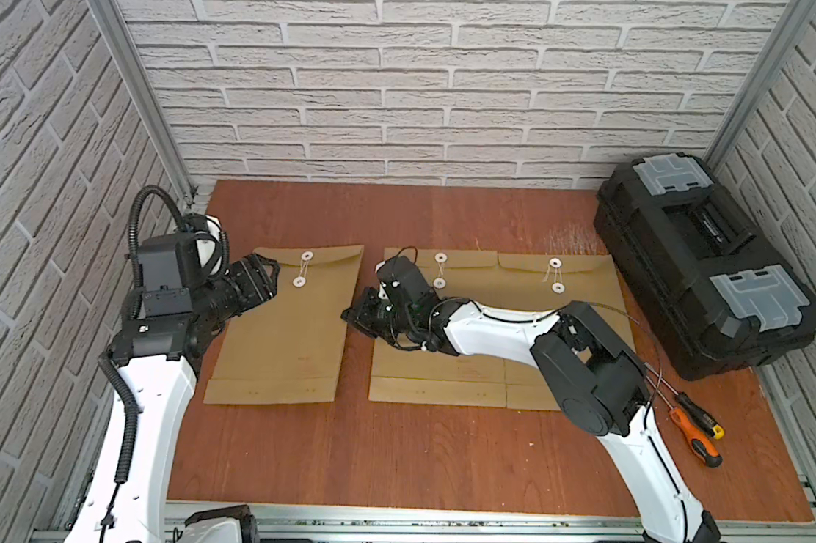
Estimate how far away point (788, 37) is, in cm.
92.8
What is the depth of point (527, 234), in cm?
116.0
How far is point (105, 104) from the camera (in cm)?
95.2
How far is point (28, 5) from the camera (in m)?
0.752
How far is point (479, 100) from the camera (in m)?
1.097
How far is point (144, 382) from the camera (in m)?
0.498
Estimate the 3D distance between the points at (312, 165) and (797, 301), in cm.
96.1
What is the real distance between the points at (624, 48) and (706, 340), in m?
0.548
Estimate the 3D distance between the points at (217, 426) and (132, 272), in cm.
37.4
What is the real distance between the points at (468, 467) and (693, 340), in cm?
42.0
